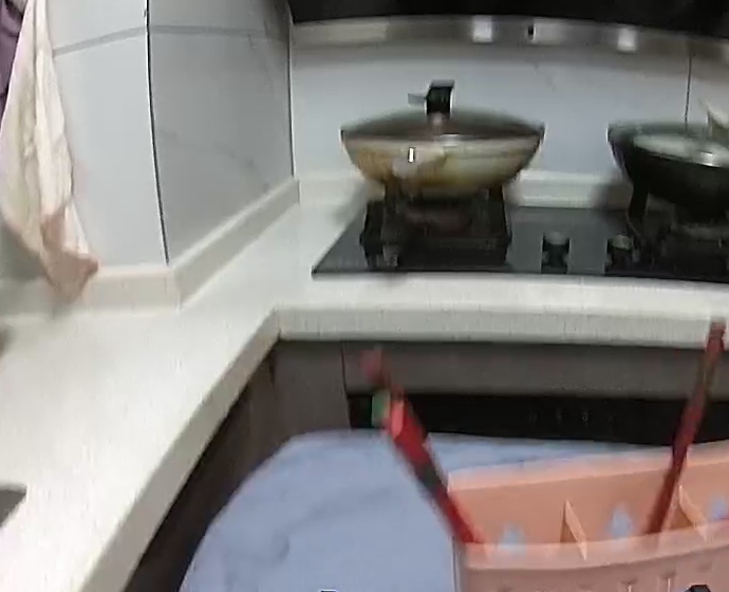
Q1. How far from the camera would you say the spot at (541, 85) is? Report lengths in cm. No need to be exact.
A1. 122 centimeters.

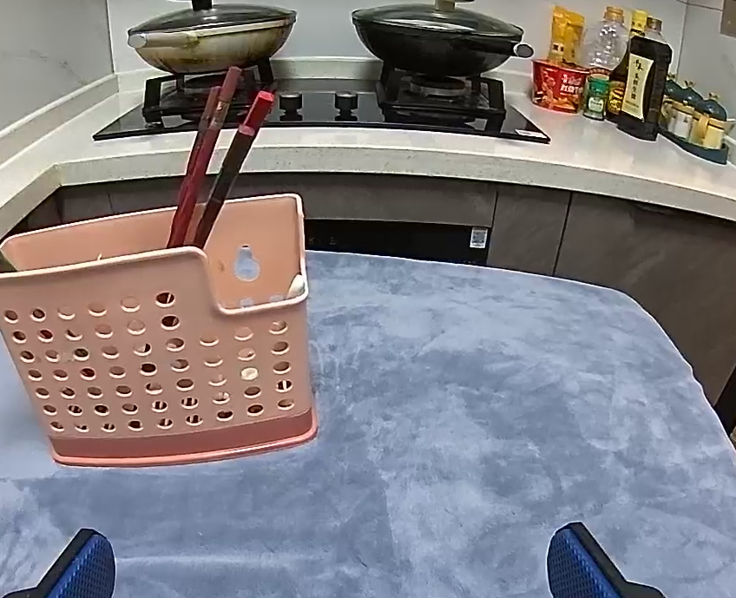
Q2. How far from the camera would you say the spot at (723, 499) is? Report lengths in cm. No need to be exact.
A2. 29 centimeters.

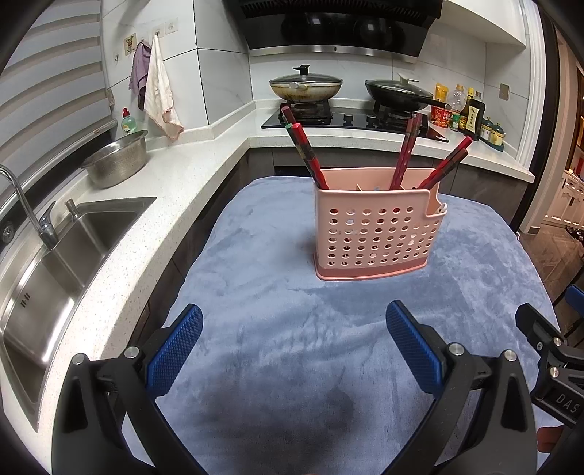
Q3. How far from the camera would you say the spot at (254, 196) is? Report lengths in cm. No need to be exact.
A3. 52 centimeters.

